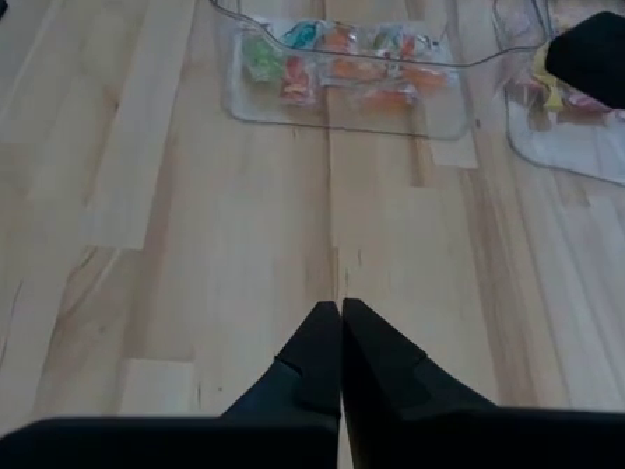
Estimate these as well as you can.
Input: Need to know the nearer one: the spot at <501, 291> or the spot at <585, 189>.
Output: The spot at <501, 291>.
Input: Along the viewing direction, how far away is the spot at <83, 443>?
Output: Roughly 3.4cm.
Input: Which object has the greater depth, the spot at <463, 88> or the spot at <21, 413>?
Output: The spot at <463, 88>.
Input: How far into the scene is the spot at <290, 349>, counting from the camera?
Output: Roughly 7.8cm.
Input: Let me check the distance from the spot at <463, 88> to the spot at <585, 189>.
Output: Roughly 14.8cm.
